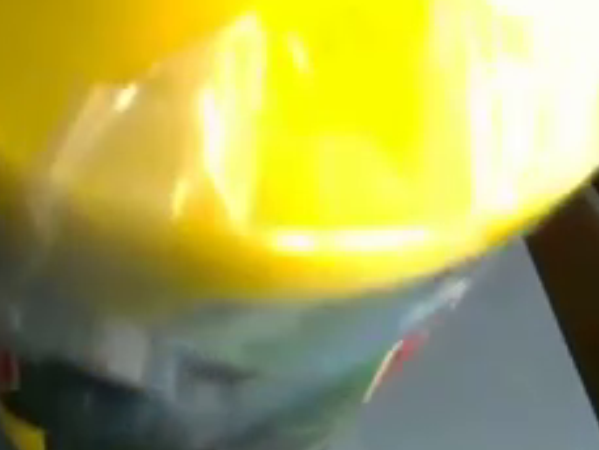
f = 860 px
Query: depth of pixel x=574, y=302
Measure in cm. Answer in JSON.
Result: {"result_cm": 11.9}
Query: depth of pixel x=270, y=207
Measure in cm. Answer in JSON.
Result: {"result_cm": 6.2}
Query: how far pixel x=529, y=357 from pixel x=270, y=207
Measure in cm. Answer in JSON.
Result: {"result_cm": 24.1}
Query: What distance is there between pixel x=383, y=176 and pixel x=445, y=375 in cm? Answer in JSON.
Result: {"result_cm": 22.4}
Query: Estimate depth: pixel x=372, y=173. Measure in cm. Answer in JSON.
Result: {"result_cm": 6.5}
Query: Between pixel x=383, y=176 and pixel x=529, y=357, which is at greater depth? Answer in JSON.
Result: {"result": "pixel x=529, y=357"}
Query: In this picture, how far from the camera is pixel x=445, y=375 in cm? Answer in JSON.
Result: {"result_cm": 28.0}
